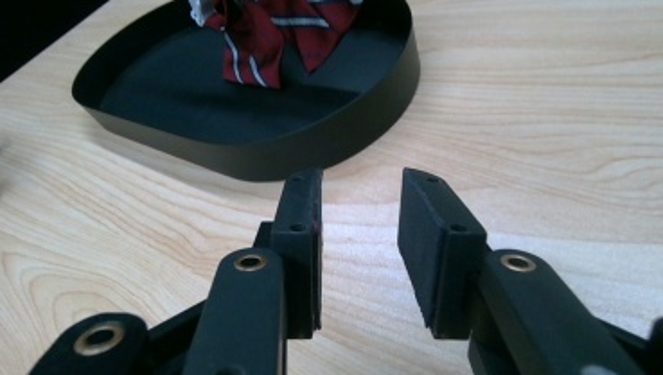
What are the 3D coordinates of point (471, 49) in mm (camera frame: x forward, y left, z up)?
(229, -82, 81)

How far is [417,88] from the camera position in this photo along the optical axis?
22.1 cm

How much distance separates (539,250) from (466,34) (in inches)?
5.95

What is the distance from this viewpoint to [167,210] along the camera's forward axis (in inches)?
8.80

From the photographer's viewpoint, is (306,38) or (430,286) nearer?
(430,286)

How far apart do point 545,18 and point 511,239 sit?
0.494 ft

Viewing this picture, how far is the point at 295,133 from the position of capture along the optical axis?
0.181 m

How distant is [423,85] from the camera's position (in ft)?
0.727

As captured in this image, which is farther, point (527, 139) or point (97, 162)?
point (97, 162)

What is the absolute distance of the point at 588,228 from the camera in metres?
0.142

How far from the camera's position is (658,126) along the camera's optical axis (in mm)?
159

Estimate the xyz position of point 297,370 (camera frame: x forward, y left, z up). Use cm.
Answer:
(14.3, 1.3, -6.7)

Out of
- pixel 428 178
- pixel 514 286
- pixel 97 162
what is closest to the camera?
pixel 514 286

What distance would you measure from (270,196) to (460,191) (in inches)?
3.72

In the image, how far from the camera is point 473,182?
17.0 cm

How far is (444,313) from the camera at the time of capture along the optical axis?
0.262 feet

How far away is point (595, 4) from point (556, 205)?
0.144m

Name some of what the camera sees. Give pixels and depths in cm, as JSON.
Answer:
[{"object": "cloth", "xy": [274, 18], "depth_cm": 23.4}, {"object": "tray wall", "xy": [309, 142], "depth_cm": 18.7}]
